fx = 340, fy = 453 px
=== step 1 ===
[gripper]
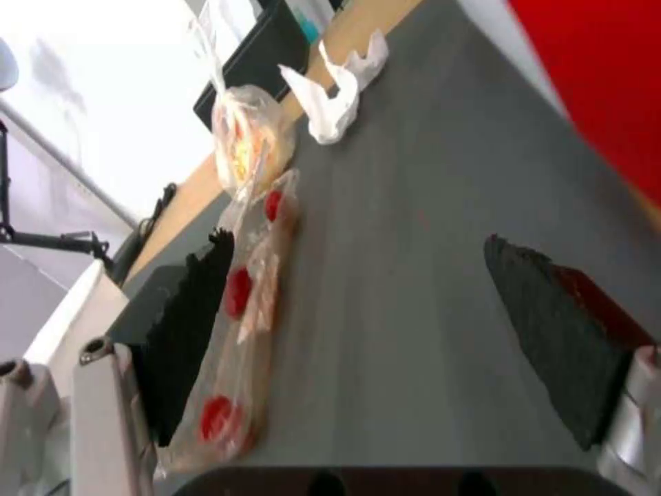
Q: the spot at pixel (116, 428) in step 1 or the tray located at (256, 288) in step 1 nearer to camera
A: the spot at pixel (116, 428) in step 1
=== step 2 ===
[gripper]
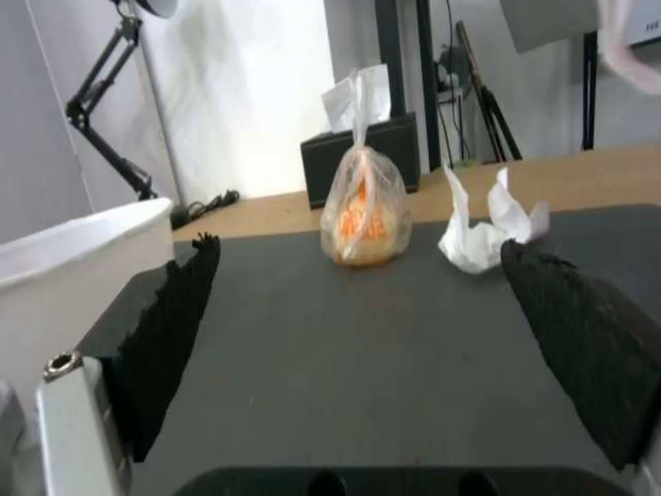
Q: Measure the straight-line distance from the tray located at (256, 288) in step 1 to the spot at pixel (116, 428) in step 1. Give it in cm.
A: roughly 22.1 cm
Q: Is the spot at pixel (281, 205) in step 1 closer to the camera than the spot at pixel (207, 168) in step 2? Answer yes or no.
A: yes
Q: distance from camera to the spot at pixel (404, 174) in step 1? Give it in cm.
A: roughly 25.9 cm
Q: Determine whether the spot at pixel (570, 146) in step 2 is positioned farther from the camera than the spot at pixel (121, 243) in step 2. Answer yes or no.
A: yes
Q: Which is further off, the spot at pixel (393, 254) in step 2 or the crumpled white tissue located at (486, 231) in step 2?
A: the spot at pixel (393, 254) in step 2
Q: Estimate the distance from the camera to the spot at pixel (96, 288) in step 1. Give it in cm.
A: roughly 36.1 cm
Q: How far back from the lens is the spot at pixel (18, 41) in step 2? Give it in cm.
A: roughly 96.9 cm
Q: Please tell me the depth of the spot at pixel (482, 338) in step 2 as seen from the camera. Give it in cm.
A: roughly 23.9 cm
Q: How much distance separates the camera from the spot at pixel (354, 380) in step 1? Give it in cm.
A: roughly 19.6 cm
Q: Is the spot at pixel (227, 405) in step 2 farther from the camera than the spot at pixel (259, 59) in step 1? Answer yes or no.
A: no
